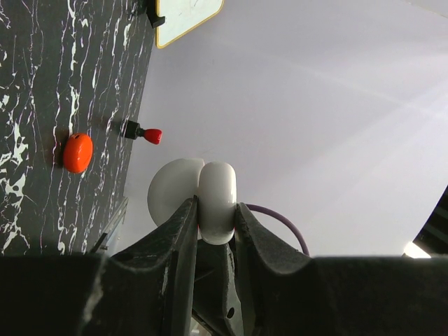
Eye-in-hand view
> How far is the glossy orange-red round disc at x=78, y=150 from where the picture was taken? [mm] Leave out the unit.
316
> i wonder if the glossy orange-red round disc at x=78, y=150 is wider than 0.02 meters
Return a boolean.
True
